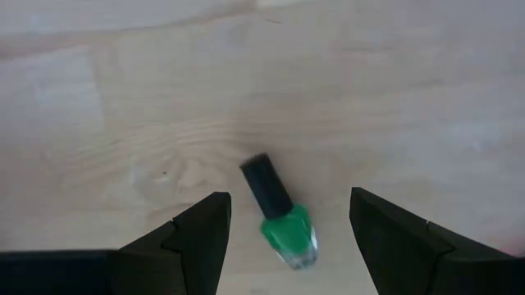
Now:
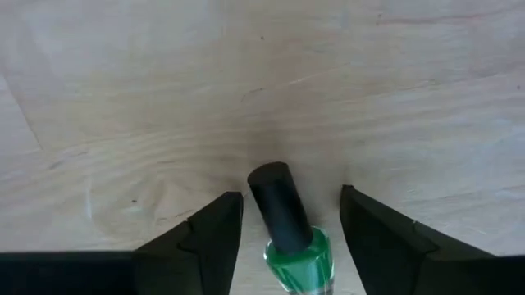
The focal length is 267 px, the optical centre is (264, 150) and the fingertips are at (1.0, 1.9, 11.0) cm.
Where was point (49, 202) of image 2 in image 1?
[106, 171]
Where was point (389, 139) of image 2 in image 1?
[354, 132]
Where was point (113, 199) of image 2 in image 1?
[150, 171]
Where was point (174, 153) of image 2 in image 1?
[196, 138]
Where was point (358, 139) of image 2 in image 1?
[331, 132]
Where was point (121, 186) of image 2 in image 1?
[157, 161]
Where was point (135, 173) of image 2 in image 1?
[168, 151]
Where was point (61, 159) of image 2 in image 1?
[119, 138]
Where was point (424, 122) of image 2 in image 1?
[377, 120]
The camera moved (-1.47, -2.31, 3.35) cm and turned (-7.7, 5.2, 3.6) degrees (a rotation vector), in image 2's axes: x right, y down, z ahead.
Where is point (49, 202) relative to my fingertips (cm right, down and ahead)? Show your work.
Match in image 1: (106, 171)
Lens distortion: small
Corrected for the turn = (106, 171) rotated by (7.7, -5.2, -3.6) degrees = (73, 146)
Disparity in y = 146 - 202 = -56 px
Pixels from centre = 146 - 150 = -4 px
Depth = (focal length · move down - pixels from centre · move ahead) / disparity = (267 · (-2.31) - (-4) · 3.35) / (-56) = (-616.77 - (-13.4)) / (-56) = -603.37 / (-56) = 10.8 cm
Right of the camera = (x - centre x) · depth / focal length = (49 - 264) · 10.8 / 267 = -8.7 cm
Down from the camera = (y - centre y) · depth / focal length = (202 - 150) · 10.8 / 267 = 2.1 cm
From the fingertips = (right, down, depth) - fingertips = (-8.7, 2.1, 10.8) - (1.0, 1.9, 11.0) = (-9.7, 0.2, -0.2) cm
Would the fingertips close on that exact spot? no
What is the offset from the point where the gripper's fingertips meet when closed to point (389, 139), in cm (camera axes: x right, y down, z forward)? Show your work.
Match in image 1: (354, 132)
Lens distortion: small
Corrected for the turn = (354, 132) rotated by (7.7, -5.2, -3.6) degrees = (327, 91)
Disparity in x = 327 - 389 = -62 px
Pixels from centre = 327 - 264 = 63 px
Depth = (focal length · move right - pixels from centre · move ahead) / disparity = (267 · (-1.47) - 63 · 3.35) / (-62) = (-392.49 - 211.05) / (-62) = -603.54 / (-62) = 9.7 cm
Right of the camera = (x - centre x) · depth / focal length = (389 - 264) · 9.7 / 267 = 4.5 cm
Down from the camera = (y - centre y) · depth / focal length = (139 - 150) · 9.7 / 267 = -0.4 cm
From the fingertips = (right, down, depth) - fingertips = (4.5, -0.4, 9.7) - (1.0, 1.9, 11.0) = (3.5, -2.3, -1.3) cm
Would the fingertips close on that exact spot? no
